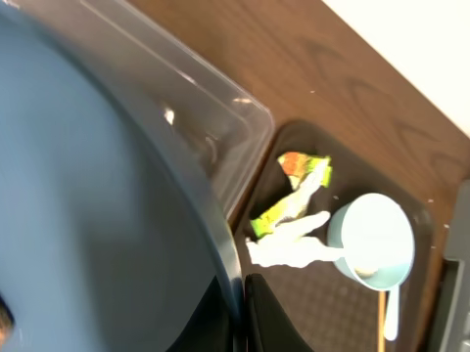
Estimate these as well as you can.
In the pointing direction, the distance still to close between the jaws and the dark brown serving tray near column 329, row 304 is 8.6 inches.
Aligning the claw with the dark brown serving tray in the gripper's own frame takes 4.5 inches right and 9.9 inches down.
